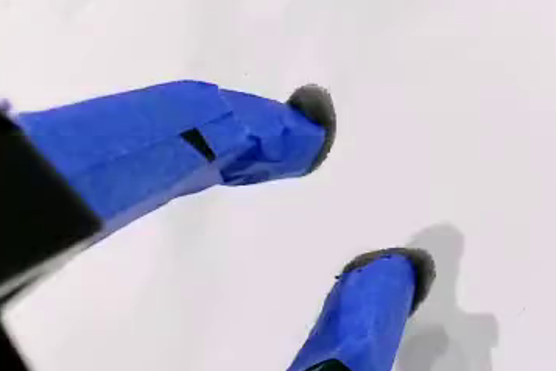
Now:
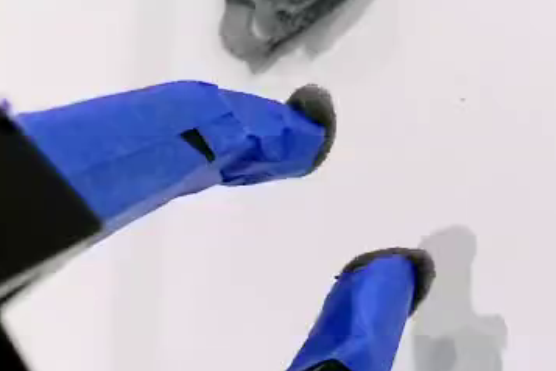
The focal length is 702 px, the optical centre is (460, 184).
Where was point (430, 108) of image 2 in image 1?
[549, 33]
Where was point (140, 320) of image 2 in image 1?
[201, 207]
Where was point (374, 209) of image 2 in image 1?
[469, 137]
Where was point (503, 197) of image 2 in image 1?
out of view
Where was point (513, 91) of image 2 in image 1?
out of view
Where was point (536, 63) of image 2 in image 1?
out of view
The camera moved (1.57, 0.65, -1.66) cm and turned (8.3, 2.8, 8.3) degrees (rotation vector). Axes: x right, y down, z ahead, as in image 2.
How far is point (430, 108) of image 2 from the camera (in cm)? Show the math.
Same point in image 1: (549, 33)
Lens distortion: small
Without the rotation = (549, 33) rotated by (-8.3, -2.8, -8.3) degrees = (498, 129)
Parallax in x = 498 - 430 = 68 px
Pixels from centre = 498 - 460 = 38 px
Depth = (focal length * move right - pixels from centre * move ahead) / parallax = (702 * 1.57 - 38 * (-1.66)) / 68 = (1102.14 - (-63.08)) / 68 = 1165.22 / 68 = 17.1 cm
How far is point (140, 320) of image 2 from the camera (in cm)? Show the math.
Same point in image 1: (201, 207)
Lens distortion: small
Without the rotation = (201, 207) rotated by (-8.3, -2.8, -8.3) degrees = (170, 353)
Parallax in y = 353 - 320 = 33 px
Pixels from centre = 353 - 184 = 169 px
Depth = (focal length * move down - pixels from centre * move ahead) / parallax = (702 * 0.65 - 169 * (-1.66)) / 33 = (456.3 - (-280.54)) / 33 = 736.84 / 33 = 22.3 cm
